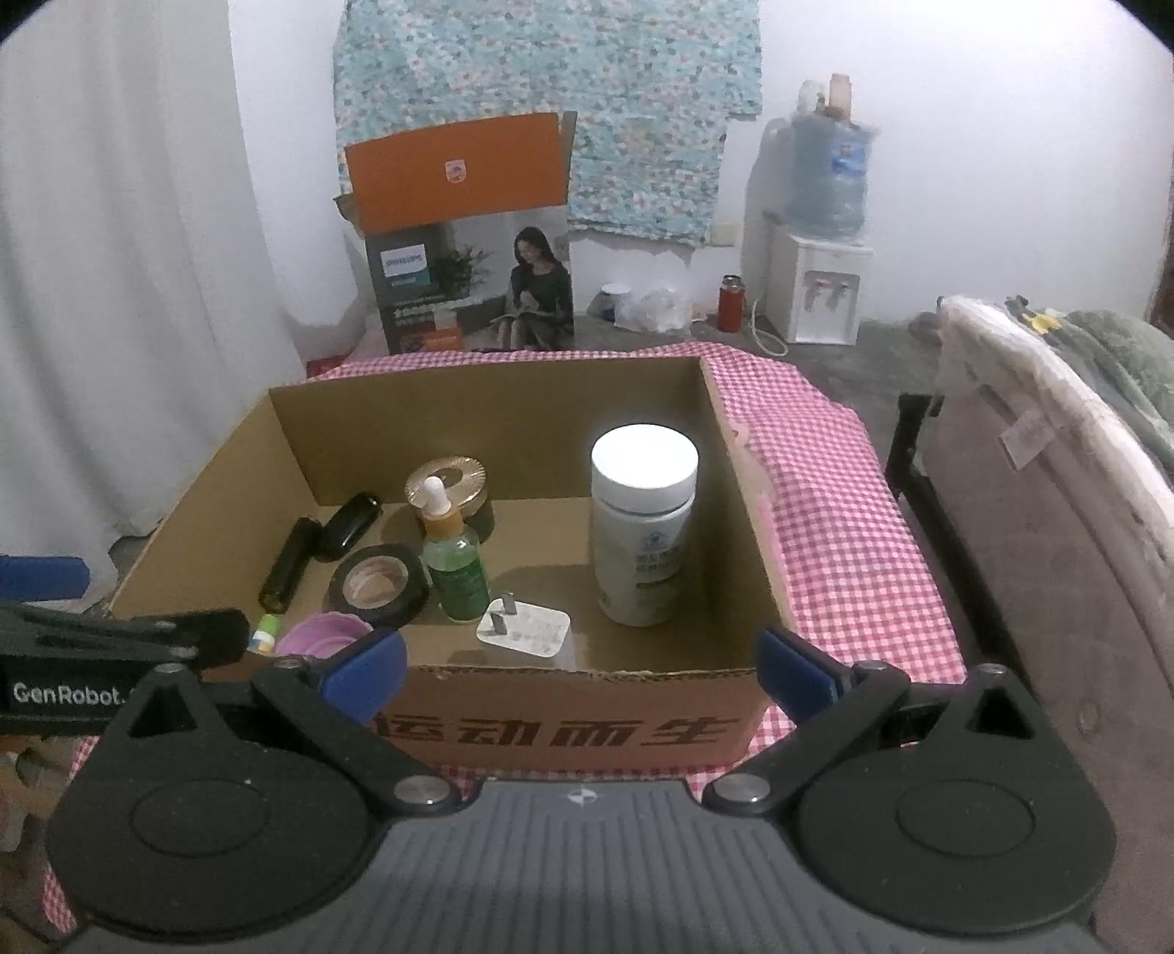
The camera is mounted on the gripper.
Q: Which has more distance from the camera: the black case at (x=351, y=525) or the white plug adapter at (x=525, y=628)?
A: The black case is the farther one.
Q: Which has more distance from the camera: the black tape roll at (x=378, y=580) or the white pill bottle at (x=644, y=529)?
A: The black tape roll is the farther one.
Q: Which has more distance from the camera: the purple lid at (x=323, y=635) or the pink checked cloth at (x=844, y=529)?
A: The pink checked cloth is the farther one.
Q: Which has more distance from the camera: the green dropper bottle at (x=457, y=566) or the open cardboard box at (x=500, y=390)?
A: The open cardboard box is the farther one.
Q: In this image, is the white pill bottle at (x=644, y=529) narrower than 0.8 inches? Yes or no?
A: no
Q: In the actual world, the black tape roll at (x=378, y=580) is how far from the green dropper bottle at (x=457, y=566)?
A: My estimate is 8.3 centimetres.
